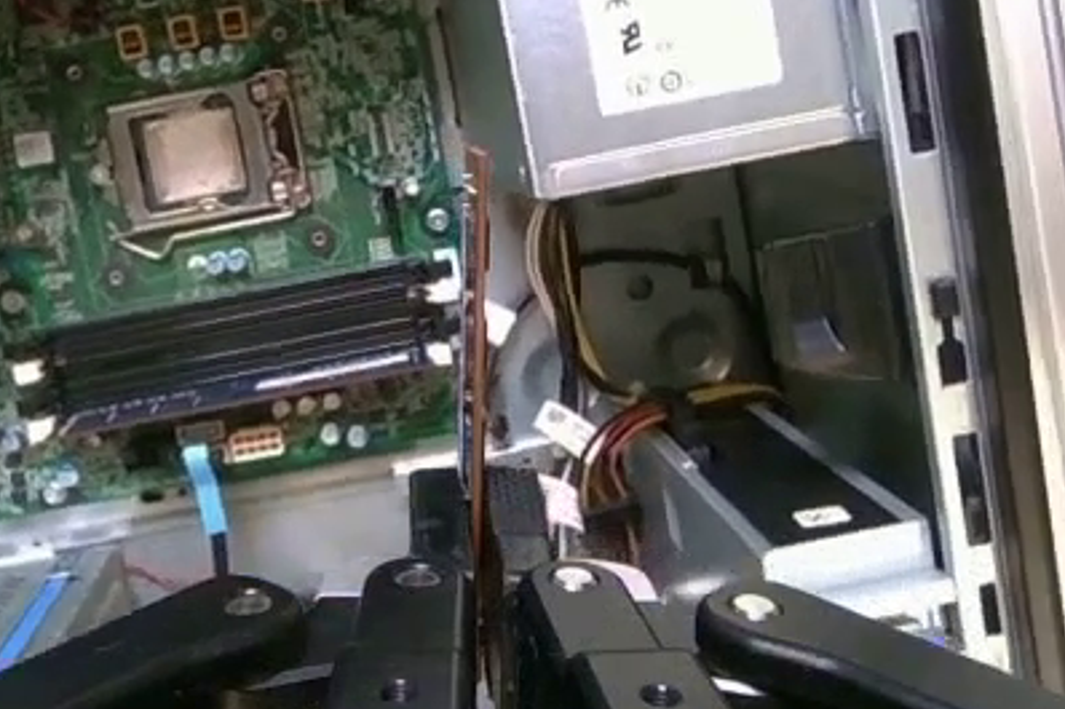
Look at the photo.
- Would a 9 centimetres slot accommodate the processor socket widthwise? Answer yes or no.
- Yes.
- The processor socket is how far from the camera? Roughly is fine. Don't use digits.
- Thirty-eight centimetres.
